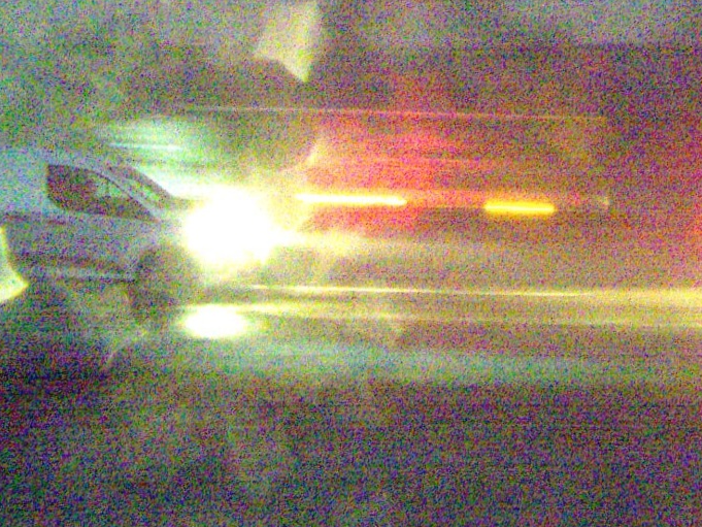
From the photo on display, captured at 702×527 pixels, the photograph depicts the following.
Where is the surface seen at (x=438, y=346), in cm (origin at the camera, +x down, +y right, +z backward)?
(59, 66, -753)

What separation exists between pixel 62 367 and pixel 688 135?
56.2 meters

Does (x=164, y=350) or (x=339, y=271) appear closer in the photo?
(x=164, y=350)

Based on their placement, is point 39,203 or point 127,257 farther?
point 127,257

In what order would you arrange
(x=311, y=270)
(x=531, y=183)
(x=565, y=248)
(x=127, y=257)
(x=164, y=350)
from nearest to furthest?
1. (x=164, y=350)
2. (x=127, y=257)
3. (x=311, y=270)
4. (x=565, y=248)
5. (x=531, y=183)

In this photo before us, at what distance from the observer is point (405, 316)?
34.6ft

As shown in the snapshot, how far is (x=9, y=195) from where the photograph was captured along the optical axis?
1300cm

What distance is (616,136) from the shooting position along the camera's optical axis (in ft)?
116

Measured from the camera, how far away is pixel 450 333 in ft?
30.4

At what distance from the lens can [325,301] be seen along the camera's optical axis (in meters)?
11.9

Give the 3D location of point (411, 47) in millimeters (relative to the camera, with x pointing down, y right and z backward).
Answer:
(-15981, 4793, -77723)

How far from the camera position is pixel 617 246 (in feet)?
77.8

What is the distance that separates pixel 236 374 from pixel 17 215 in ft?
21.2

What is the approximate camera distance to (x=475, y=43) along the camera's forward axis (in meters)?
73.1

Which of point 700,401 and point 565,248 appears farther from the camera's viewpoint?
point 565,248

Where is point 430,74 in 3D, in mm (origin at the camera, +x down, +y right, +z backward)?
(-13811, 6117, -76738)

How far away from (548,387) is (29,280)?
7.79 meters

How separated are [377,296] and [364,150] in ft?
77.9

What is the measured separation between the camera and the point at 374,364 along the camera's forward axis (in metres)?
7.48

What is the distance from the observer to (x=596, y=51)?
217ft

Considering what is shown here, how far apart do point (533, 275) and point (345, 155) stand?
20.2m

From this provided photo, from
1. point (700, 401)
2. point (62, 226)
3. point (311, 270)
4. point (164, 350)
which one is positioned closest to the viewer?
point (700, 401)

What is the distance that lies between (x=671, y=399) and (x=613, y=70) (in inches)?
2444
